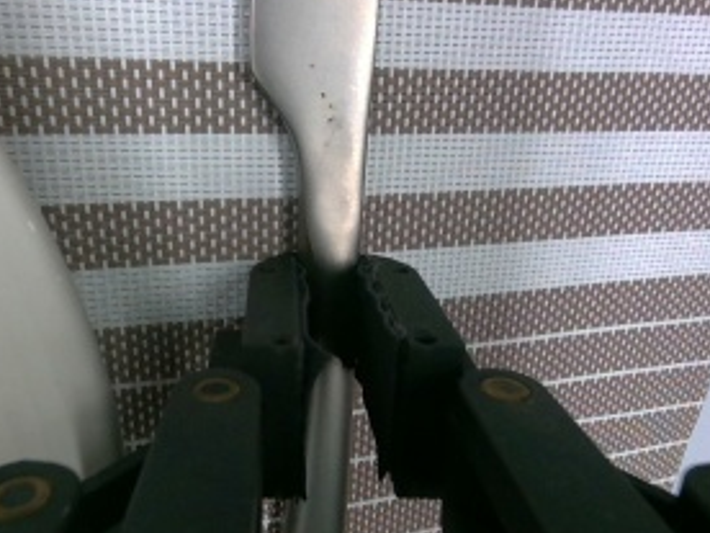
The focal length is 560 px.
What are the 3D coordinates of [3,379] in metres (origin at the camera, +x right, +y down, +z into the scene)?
(-0.039, 0.013, 0.058)

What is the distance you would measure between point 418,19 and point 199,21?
38mm

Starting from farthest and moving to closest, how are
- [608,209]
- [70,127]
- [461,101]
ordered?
1. [608,209]
2. [461,101]
3. [70,127]

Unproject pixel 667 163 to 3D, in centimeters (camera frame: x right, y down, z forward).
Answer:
(6.7, -2.2, 13.1)

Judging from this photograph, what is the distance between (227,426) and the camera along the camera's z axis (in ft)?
0.20

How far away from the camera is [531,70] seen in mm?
110

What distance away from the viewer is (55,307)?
57 mm

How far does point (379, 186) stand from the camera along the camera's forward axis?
4.12 inches

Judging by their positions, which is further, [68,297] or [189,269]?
[189,269]

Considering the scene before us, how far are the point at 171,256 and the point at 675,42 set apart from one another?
10.9 centimetres

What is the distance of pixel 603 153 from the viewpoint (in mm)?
123

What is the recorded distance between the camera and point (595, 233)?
0.424 feet

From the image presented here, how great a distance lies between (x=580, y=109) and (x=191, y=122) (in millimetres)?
77

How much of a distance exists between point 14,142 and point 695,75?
0.13m

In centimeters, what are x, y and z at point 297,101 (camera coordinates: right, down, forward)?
(-0.8, -2.2, 7.6)

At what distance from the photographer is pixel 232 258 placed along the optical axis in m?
0.10

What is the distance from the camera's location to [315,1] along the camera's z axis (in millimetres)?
72

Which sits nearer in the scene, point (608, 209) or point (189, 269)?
point (189, 269)

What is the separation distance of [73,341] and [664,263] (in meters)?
0.13

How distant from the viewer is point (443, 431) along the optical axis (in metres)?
0.08

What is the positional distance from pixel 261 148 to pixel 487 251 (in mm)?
52

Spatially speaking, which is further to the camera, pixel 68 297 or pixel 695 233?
pixel 695 233

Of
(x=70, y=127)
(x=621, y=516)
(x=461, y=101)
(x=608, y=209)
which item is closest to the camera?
(x=621, y=516)
